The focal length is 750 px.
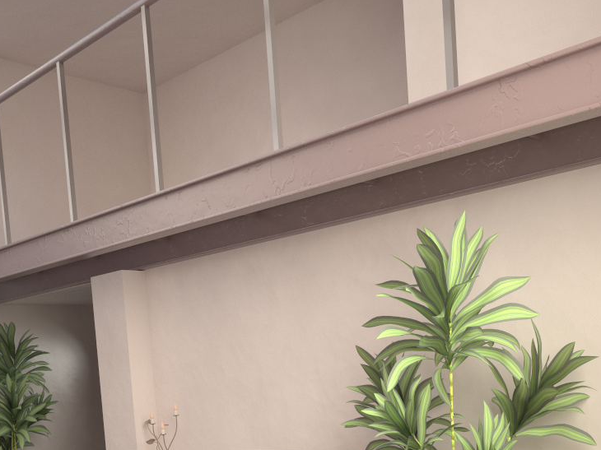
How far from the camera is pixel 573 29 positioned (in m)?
3.42

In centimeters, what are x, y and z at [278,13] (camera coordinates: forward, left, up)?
(698, 19, 172)

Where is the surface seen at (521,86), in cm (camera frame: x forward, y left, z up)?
(266, -73, 43)

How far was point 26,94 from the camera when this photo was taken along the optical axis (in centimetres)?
751

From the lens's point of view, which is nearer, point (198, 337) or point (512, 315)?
point (512, 315)

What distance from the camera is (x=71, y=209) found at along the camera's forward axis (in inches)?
181

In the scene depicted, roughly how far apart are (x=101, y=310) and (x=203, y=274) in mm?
958

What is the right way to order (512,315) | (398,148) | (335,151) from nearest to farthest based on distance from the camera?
(512,315), (398,148), (335,151)

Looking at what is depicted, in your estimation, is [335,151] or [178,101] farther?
[178,101]

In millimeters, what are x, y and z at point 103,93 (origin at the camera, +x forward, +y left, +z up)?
(8152, 2003, 1284)

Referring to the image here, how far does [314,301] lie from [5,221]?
236 cm

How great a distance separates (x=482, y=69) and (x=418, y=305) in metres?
1.35

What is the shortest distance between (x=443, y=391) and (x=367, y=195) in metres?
1.50

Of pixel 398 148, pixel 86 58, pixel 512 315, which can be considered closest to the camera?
pixel 512 315

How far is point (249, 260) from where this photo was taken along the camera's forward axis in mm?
4544

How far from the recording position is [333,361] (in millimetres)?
4025

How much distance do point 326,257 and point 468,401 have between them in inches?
44.9

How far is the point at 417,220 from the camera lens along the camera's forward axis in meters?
3.74

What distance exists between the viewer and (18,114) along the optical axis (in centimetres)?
740

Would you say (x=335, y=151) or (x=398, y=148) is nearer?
(x=398, y=148)

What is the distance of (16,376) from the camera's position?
6474 mm

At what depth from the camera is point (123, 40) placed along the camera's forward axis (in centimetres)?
725

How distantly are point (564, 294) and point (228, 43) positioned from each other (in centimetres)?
500
